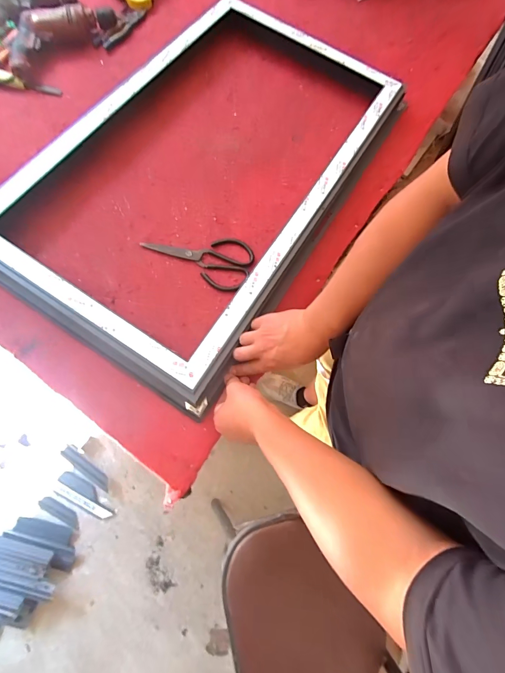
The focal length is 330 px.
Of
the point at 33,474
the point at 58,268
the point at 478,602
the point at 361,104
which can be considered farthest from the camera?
the point at 33,474

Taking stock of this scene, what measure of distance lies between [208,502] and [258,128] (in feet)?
4.25

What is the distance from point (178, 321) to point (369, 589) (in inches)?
18.78

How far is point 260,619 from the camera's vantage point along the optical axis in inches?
33.75

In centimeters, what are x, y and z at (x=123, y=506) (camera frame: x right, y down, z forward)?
(-47.9, 61.9, 131.2)

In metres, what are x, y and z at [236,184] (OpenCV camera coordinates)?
(-0.036, -0.354, 0.732)

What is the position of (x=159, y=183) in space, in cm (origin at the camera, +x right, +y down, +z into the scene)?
(-20.7, -34.3, 70.2)

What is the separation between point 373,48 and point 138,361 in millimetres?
1127

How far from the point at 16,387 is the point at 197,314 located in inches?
45.39

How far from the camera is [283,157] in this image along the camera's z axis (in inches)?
30.19

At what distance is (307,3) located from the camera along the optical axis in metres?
0.98

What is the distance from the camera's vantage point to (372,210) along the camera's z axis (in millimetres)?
750

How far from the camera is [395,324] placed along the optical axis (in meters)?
0.32

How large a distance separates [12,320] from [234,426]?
45.6 centimetres

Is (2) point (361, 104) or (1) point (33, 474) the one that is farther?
(1) point (33, 474)

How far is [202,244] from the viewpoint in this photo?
68.1cm

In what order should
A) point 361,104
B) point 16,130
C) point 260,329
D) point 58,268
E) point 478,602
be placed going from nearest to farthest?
point 478,602 < point 260,329 < point 58,268 < point 16,130 < point 361,104

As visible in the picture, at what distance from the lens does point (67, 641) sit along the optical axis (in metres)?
1.20

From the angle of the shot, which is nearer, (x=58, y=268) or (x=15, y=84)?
(x=58, y=268)

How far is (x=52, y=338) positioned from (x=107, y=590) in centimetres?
109.9

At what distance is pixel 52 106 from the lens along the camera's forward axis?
2.433 ft

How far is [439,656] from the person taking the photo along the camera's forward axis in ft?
0.73
